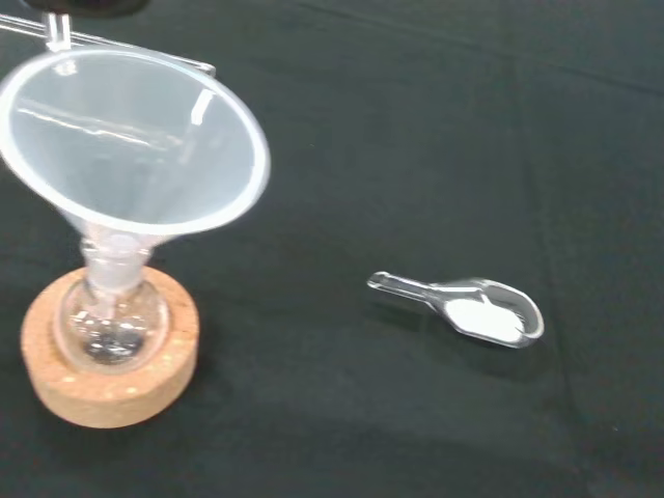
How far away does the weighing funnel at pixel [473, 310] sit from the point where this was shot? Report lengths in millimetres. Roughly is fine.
381
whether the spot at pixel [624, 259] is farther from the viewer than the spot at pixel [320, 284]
yep
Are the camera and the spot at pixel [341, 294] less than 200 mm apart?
nope
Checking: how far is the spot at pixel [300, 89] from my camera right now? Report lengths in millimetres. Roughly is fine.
502
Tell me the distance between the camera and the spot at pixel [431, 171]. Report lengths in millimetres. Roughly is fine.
473
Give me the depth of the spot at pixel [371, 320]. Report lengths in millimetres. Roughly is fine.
374
